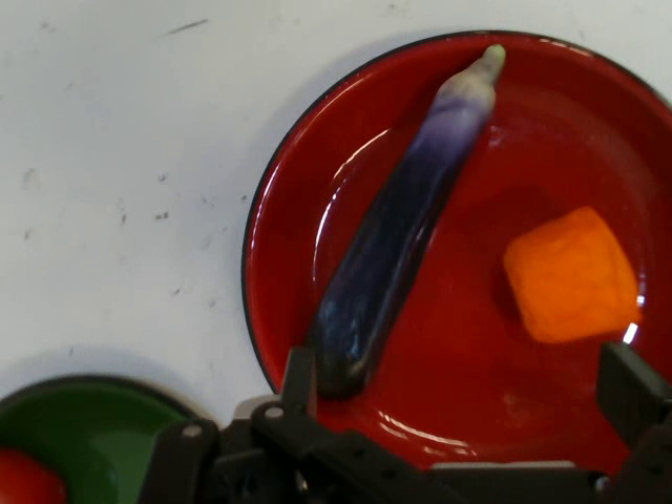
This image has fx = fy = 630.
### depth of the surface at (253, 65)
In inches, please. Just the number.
15.7

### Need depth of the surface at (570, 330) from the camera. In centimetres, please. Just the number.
29.2

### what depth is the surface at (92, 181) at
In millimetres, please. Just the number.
412

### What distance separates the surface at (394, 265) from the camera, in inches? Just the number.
12.7

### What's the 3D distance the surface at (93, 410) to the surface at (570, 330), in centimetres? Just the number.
26.2

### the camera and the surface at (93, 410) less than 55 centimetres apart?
yes

